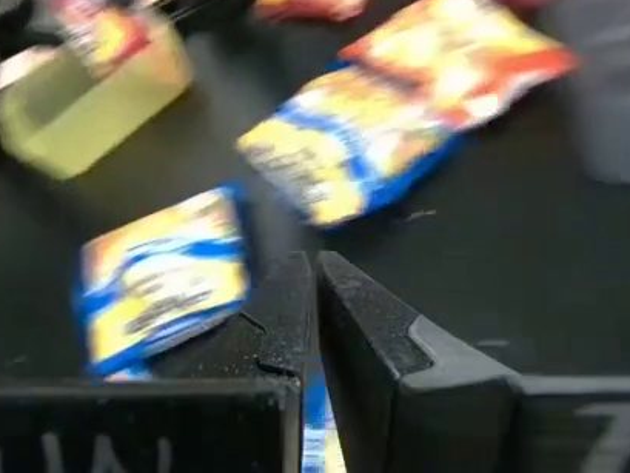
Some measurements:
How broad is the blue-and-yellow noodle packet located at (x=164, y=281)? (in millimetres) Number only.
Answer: 128
